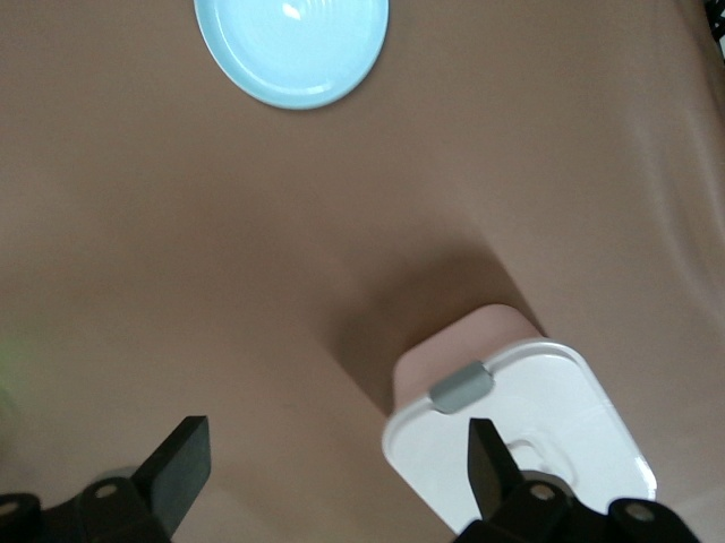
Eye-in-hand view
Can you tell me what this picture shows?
It shows a light blue plate and a pink container with a white lid on a brown surface, with two black gripper fingers at the bottom edge.
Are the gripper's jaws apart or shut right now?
The gripper is open, with its two black fingers spread apart.
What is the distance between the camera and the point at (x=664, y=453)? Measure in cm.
71.4 cm.
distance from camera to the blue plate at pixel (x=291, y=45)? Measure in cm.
44.4 cm.
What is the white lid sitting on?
The white lid is on a pink container.
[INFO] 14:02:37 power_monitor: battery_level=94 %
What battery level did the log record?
The log recorded a battery level of 94 %.
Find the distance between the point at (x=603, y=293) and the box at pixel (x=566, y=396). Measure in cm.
19.5 cm.
